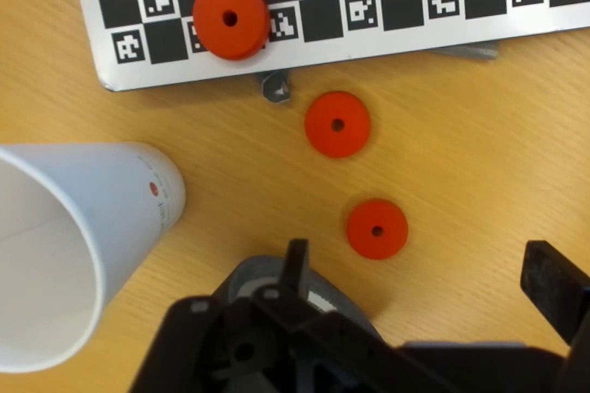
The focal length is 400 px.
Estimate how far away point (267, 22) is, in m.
0.19
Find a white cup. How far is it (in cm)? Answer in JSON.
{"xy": [89, 198], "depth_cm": 14.5}
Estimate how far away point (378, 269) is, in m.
0.26
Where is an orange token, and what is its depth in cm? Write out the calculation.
Location: (377, 224)
Opposite edges: (346, 229), (408, 229)
Apparent size = 408 - 346 = 62 px
True size: about 3.7 cm
Distance from the camera = focal length * true size / apparent size = 400 * 3.7 / 62 = 23.9 cm
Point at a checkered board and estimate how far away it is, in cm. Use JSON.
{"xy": [149, 52], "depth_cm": 20.4}
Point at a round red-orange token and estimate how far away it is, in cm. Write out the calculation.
Location: (336, 121)
Opposite edges: (337, 91), (337, 158)
Apparent size = 158 - 91 = 67 px
True size: about 3.6 cm
Distance from the camera = focal length * true size / apparent size = 400 * 3.6 / 67 = 21.5 cm
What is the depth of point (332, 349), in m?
0.09
